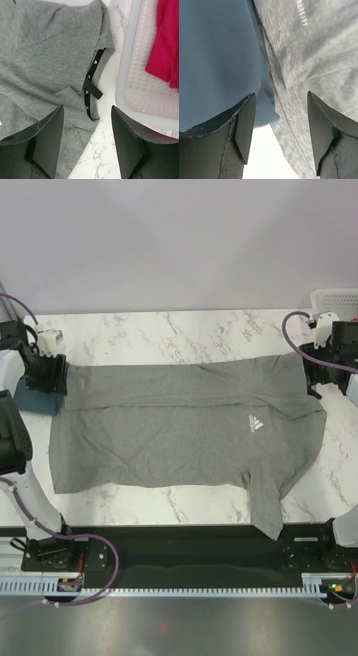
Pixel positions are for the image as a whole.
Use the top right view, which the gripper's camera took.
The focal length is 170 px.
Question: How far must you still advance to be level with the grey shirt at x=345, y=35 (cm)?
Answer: That'd be 8.9 cm.

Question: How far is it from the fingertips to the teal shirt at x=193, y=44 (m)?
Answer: 0.086 m.

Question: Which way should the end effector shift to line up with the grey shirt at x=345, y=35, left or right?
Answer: My answer: right.

